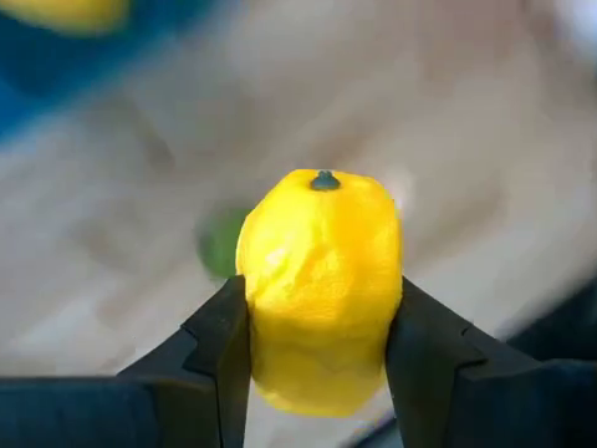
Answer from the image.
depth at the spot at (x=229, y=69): 22 centimetres
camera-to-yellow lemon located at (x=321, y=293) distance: 8 centimetres
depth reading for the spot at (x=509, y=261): 32 centimetres
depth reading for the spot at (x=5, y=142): 20 centimetres
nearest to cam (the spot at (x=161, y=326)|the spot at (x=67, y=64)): the spot at (x=67, y=64)
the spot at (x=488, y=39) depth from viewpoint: 26 centimetres
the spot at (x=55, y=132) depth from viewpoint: 20 centimetres
